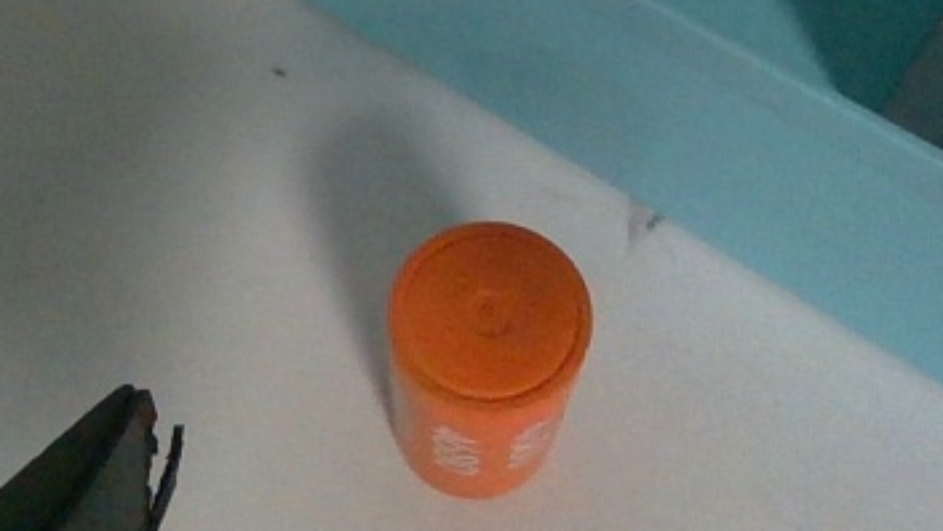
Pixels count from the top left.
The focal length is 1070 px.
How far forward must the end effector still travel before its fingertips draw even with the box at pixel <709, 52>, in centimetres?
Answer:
about 15.8 cm
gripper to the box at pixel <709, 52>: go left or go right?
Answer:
right
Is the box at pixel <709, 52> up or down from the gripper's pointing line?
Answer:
down
